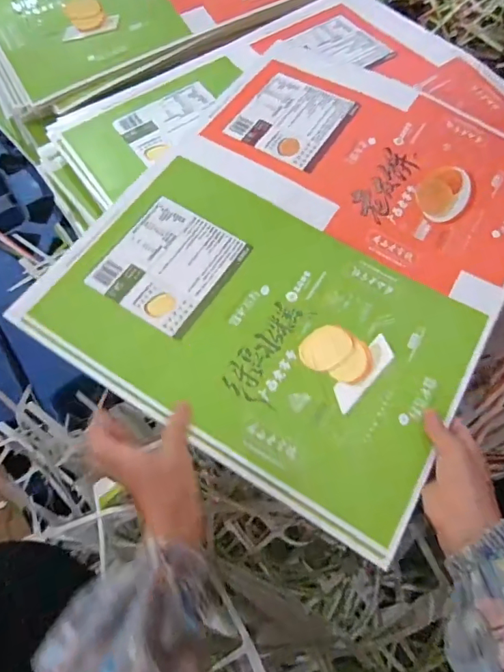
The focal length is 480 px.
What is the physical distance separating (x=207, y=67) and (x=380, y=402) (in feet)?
2.03

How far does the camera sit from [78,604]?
365 mm

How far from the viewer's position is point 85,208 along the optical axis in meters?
0.69

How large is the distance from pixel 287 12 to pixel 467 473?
32.41 inches

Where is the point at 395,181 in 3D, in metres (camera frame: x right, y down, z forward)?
(0.200, -0.216, 0.657)

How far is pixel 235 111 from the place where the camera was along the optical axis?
2.315ft

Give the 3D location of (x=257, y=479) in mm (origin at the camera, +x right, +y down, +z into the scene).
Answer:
(5, 138, 473)

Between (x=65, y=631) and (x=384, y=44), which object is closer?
(x=65, y=631)

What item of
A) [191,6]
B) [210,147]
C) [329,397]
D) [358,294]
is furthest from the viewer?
[191,6]

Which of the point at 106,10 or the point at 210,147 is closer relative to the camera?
the point at 210,147

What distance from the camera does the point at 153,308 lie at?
57.0cm

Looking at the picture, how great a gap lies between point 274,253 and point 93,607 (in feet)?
1.37

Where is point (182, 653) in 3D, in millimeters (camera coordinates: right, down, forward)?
(-51, 230, 360)

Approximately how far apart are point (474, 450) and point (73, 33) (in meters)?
0.88

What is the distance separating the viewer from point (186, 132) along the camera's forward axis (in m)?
0.69

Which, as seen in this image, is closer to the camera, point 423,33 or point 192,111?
point 192,111

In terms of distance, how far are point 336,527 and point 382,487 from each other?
6.3cm

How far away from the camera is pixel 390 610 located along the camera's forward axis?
76.7cm

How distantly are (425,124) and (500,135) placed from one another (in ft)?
0.38

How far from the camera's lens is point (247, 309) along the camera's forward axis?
22.58 inches

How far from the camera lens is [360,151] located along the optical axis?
0.67 meters

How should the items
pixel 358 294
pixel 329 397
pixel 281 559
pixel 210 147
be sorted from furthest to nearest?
pixel 281 559 > pixel 210 147 > pixel 358 294 > pixel 329 397

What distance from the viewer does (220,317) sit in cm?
57.0
